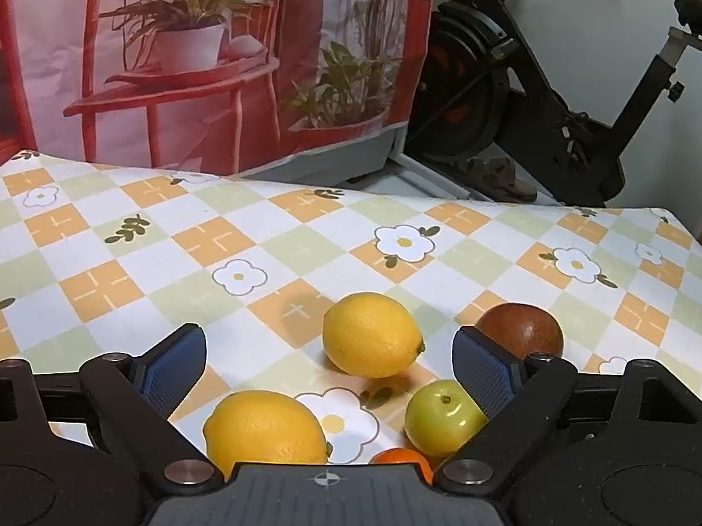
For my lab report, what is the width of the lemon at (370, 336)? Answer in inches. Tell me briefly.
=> Just about 2.4 inches.
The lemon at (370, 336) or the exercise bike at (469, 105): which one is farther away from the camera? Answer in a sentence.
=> The exercise bike is more distant.
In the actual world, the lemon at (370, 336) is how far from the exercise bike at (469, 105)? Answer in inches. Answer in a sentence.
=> I get 46.6 inches.
